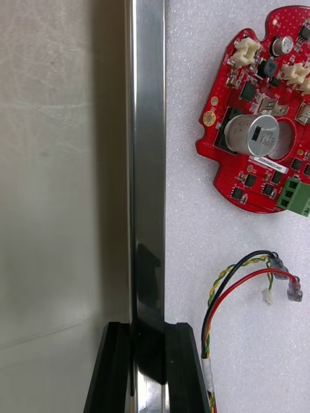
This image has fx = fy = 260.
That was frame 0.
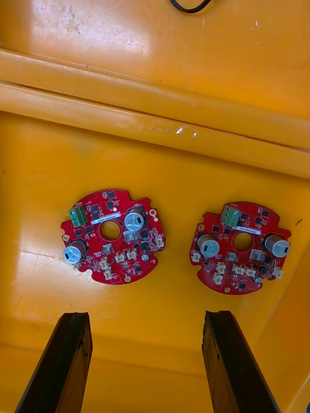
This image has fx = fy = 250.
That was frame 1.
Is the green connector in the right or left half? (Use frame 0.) right
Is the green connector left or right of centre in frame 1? left
